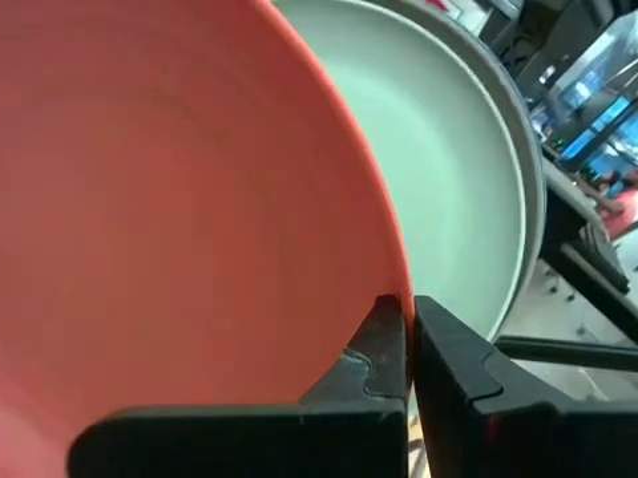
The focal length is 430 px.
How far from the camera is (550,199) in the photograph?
2.949ft

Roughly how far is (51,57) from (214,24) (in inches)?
2.27

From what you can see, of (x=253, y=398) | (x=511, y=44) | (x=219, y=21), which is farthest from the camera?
(x=511, y=44)

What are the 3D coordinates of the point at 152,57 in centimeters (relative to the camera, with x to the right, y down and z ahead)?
(-4.9, -5.4, 13.5)

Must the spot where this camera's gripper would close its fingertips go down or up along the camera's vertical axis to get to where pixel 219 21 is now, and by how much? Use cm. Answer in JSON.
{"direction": "up", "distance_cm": 7.8}

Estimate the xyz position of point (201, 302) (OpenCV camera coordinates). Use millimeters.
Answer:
(-43, 23, 164)

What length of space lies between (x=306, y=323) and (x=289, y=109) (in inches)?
2.73

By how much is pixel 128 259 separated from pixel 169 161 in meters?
0.042

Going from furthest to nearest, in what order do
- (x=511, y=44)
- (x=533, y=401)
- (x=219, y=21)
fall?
1. (x=511, y=44)
2. (x=219, y=21)
3. (x=533, y=401)

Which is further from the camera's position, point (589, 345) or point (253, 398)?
point (589, 345)

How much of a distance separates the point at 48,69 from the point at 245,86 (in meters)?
0.065

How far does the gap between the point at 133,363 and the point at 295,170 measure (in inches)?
4.19

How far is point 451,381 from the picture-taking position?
0.213 ft

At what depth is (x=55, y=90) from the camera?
146 millimetres

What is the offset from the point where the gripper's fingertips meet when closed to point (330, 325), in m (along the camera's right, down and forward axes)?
(-0.018, 0.008, 0.033)

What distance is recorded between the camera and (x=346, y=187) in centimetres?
12.1

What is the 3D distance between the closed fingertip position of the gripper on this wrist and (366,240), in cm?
2.6

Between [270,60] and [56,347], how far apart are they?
0.144m

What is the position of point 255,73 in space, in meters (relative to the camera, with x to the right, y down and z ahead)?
(-0.017, -0.046, 0.122)

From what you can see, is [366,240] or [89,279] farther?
[89,279]

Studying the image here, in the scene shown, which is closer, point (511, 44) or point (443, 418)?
point (443, 418)

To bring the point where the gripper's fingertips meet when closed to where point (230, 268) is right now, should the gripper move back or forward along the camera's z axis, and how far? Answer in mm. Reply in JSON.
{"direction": "forward", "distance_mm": 49}

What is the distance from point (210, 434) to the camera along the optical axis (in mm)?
37

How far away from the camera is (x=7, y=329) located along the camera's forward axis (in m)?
0.178

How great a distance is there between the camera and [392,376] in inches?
2.53

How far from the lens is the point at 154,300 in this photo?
169 millimetres

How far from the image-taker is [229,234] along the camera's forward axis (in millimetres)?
154
